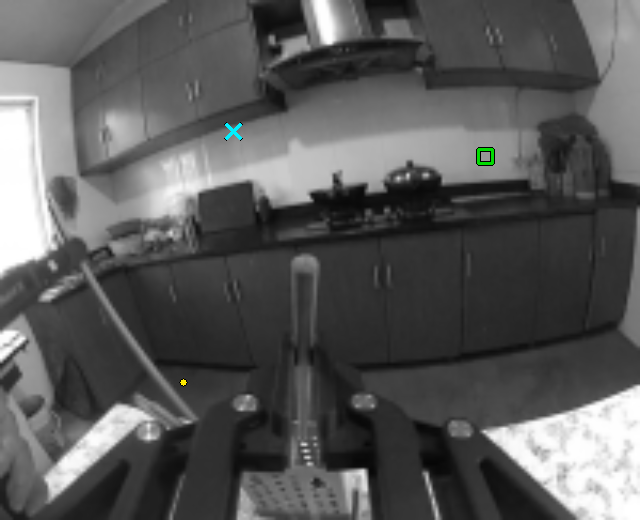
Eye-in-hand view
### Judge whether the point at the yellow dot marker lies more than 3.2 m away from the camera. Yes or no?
no

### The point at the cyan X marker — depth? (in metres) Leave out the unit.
1.9

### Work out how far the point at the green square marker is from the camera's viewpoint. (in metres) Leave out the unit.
1.7

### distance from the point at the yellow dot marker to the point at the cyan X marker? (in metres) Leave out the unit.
1.6

